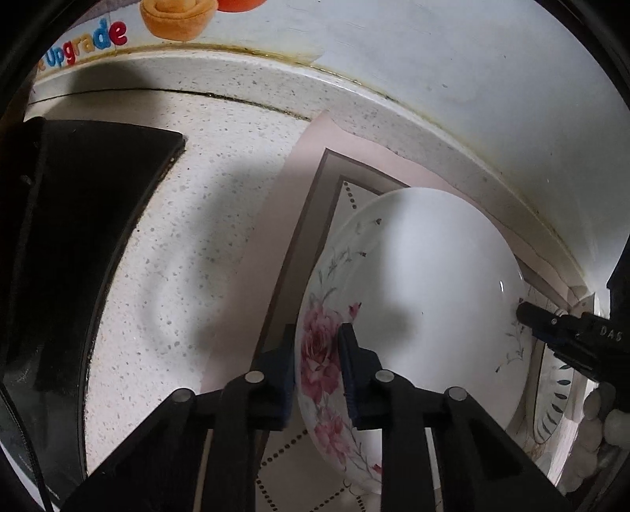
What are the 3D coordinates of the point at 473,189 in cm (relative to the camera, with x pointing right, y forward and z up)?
(17.9, 22.2, 8.8)

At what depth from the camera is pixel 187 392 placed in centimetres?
6.4

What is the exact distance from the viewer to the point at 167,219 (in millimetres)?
146

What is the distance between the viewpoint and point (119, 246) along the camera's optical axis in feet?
0.426

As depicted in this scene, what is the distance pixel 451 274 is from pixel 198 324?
0.593 ft

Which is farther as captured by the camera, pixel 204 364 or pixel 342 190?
pixel 342 190

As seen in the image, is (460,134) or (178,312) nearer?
(178,312)

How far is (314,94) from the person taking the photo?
179 millimetres

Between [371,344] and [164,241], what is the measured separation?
153mm

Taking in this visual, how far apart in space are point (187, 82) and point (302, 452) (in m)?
0.340

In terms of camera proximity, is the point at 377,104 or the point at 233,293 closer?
the point at 233,293

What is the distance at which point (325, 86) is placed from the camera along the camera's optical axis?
0.170 m

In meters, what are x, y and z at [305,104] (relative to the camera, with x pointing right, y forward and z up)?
(-0.010, 0.189, 0.152)

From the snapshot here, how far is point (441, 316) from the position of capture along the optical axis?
0.161 m

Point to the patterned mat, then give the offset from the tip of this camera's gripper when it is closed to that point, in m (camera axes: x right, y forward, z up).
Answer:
[315, 205], offset (0.000, 0.044, 0.080)

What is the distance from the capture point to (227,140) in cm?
17.2

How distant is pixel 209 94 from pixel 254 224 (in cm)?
16.0

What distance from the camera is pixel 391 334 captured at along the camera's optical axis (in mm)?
150

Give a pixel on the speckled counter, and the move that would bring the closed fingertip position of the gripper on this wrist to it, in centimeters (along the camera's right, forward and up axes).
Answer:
(197,236), offset (-8.0, 1.9, 5.5)

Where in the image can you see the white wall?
(433,59)
